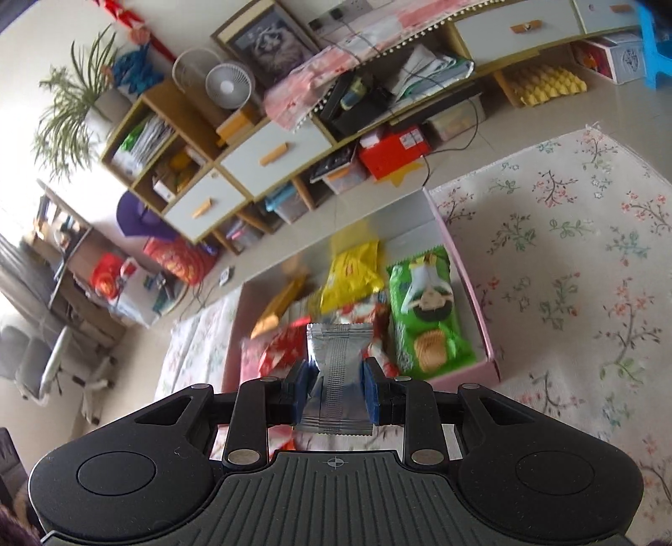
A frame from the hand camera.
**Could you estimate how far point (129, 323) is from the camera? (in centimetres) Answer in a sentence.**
The camera sees point (129, 323) at a depth of 179.2 centimetres.

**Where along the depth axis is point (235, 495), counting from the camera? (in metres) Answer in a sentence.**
Along the camera's viewing axis, point (235, 495) is 0.045 metres out.

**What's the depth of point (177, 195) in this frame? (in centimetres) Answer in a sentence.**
The camera sees point (177, 195) at a depth of 110.6 centimetres.

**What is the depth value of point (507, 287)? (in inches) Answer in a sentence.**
From the viewpoint of this photo, point (507, 287) is 9.0 inches away.

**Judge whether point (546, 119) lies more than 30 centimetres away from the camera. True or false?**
true

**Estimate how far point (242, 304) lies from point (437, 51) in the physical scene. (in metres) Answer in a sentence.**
In the real scene, point (437, 51) and point (242, 304) are separated by 0.997 metres, point to point.

